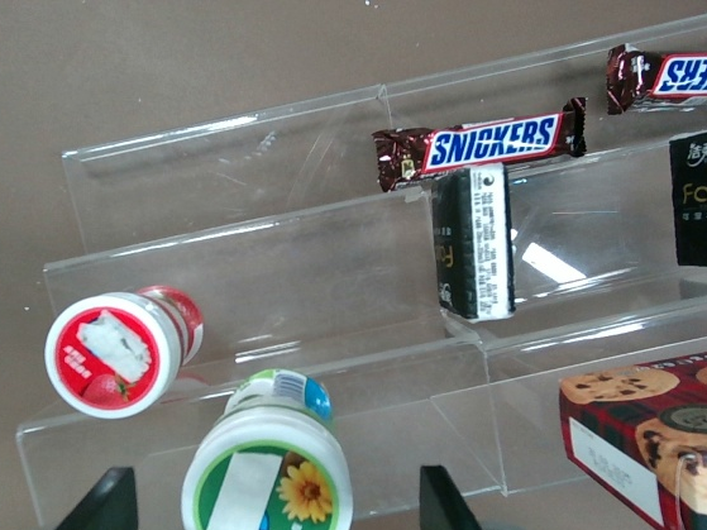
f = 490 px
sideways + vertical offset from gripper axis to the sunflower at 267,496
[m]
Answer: Just 0.004 meters left and 0.006 meters down.
